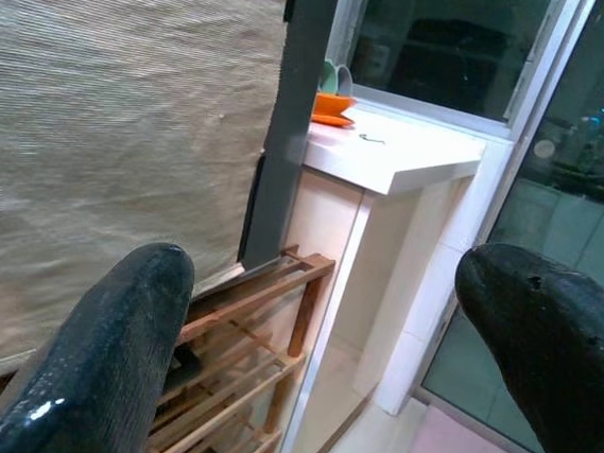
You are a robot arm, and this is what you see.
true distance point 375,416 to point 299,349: 60.7 centimeters
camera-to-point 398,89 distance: 110.2 centimeters
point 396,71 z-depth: 109.8 centimeters
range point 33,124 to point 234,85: 16.1 centimeters
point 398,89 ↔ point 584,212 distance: 54.2 centimeters
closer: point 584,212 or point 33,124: point 33,124
